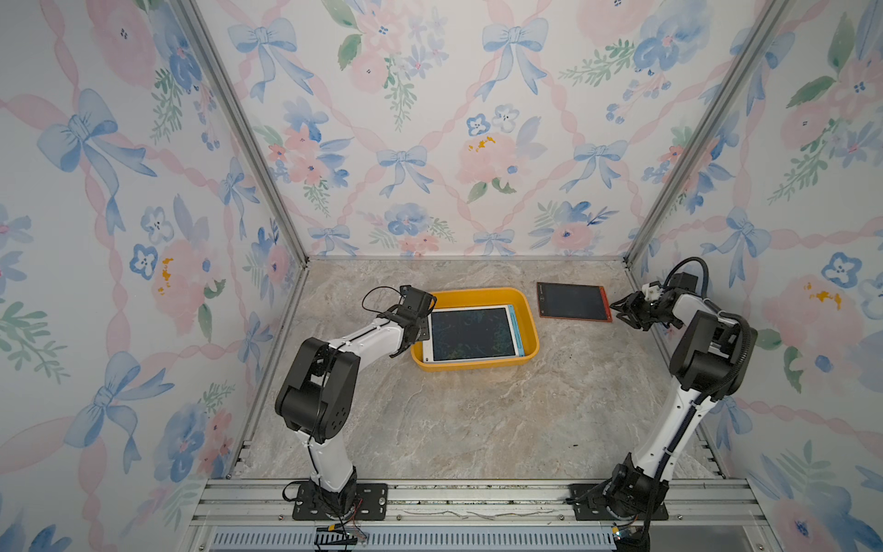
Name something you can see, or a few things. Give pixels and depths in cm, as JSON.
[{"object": "aluminium front rail frame", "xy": [421, 515], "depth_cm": 74.3}]
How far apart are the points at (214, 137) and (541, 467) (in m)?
1.09
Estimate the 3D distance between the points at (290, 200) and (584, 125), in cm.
88.8
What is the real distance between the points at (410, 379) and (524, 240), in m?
0.63
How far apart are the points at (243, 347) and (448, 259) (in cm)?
69.1
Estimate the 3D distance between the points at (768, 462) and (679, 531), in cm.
23.9
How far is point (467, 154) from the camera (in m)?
0.97
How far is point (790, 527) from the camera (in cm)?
69.0
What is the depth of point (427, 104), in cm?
87.2
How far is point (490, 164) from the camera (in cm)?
99.0
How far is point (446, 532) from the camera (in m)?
0.72
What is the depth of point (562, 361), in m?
0.98
